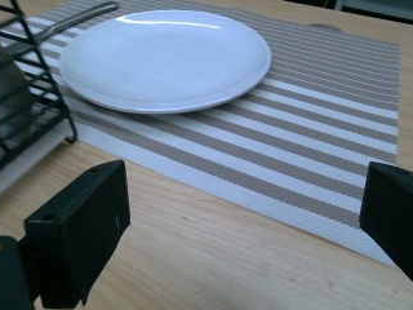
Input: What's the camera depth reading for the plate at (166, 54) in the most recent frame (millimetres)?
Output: Roughly 298 millimetres.
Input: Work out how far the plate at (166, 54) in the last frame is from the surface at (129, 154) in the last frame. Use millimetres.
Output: About 139 millimetres.
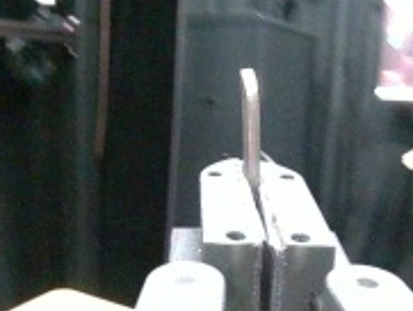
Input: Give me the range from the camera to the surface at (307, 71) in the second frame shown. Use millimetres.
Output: 2020 millimetres or so.
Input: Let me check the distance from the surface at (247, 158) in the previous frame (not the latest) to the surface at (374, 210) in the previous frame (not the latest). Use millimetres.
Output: It comes to 126 millimetres.
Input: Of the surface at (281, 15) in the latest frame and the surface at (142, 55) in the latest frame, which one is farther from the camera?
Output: the surface at (281, 15) in the latest frame
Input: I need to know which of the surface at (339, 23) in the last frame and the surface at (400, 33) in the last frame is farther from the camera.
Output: The surface at (339, 23) in the last frame is further away.
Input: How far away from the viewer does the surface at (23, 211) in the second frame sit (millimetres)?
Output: About 1490 millimetres from the camera.
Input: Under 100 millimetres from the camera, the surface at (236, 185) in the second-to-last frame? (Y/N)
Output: N
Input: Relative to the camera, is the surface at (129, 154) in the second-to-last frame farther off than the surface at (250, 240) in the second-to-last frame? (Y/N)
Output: Y
